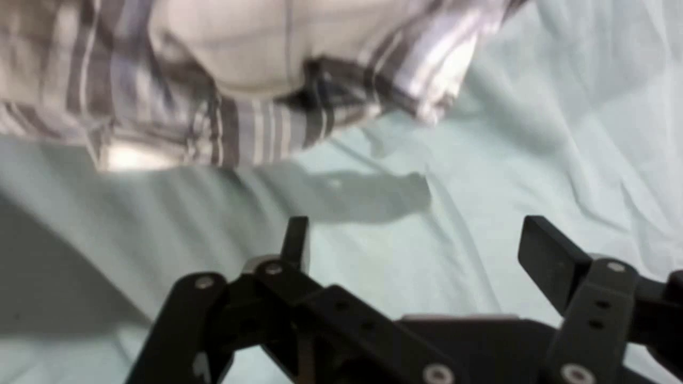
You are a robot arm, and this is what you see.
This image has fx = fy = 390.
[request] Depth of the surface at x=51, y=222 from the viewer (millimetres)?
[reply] 221
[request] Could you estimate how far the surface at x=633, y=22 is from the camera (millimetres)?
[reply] 256
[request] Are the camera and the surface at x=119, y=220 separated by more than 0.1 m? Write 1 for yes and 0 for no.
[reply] 1
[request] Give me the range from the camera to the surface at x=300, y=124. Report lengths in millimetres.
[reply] 196
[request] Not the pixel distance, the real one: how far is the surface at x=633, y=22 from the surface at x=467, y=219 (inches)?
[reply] 6.6
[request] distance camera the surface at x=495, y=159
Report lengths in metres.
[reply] 0.280
